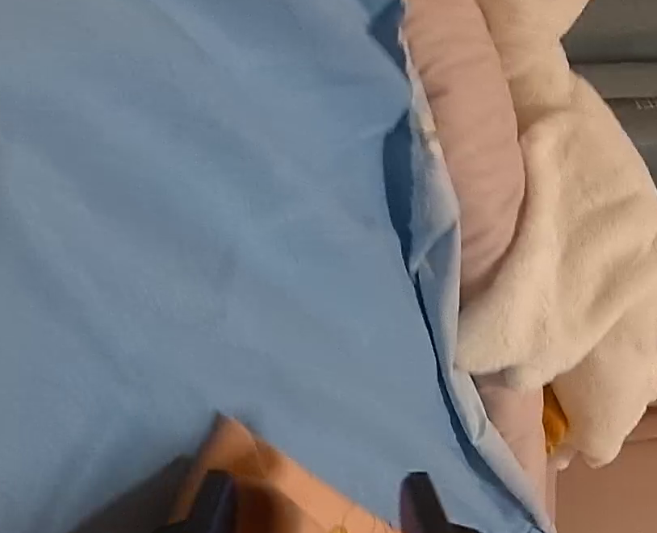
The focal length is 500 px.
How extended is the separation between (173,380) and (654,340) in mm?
525

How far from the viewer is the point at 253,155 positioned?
162 mm

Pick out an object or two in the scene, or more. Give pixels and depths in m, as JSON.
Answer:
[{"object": "blue sheet", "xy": [82, 173], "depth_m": 0.102}]

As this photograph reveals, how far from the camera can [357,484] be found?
0.206 metres

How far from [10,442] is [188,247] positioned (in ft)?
0.230

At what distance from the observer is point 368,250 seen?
0.826 ft

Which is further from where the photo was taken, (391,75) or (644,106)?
(644,106)

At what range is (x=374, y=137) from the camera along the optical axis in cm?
26.5

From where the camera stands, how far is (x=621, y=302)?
39.3 centimetres

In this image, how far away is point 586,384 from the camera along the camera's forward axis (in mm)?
500

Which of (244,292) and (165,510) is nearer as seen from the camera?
(165,510)

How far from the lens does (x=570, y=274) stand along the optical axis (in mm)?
389

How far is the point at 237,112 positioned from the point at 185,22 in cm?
3.5

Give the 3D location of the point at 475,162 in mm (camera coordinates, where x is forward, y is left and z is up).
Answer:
(330, -101, 75)

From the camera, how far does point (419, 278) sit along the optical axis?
31.5cm

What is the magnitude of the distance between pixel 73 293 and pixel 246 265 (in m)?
0.064

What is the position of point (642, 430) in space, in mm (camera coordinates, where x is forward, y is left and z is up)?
(1358, -1065, -501)

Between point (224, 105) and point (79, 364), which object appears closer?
point (79, 364)
